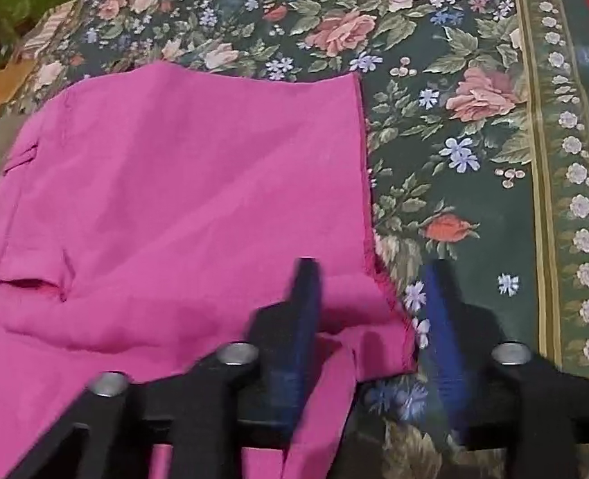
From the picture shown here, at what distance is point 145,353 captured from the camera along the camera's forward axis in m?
0.207

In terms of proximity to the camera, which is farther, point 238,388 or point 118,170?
point 118,170

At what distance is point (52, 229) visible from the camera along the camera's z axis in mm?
254

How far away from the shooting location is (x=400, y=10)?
0.323 meters

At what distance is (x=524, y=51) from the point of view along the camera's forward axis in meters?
0.241

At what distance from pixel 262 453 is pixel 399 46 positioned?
0.292 meters

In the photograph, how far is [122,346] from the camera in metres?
0.211

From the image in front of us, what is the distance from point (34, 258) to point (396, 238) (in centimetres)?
22.3

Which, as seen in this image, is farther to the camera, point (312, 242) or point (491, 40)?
point (491, 40)

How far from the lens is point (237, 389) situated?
0.253ft

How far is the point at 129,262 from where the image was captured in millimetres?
230

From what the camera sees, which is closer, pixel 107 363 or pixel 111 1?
pixel 107 363

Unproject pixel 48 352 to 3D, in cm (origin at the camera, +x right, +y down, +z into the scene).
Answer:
(-14.3, 6.9, 21.2)

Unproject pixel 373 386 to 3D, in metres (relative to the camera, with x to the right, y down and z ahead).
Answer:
(0.031, 0.062, 0.169)

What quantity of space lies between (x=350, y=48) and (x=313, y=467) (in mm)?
310

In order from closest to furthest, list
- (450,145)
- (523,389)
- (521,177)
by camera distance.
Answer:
(523,389) < (521,177) < (450,145)

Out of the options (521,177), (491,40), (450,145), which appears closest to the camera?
(521,177)

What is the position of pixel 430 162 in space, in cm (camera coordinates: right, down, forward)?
(7.4, -4.2, 22.4)

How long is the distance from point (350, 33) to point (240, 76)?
107mm

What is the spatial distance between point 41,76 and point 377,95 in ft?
1.676

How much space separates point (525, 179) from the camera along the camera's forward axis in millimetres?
191

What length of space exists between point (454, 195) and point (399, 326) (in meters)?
0.079

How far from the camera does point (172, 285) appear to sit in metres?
0.213
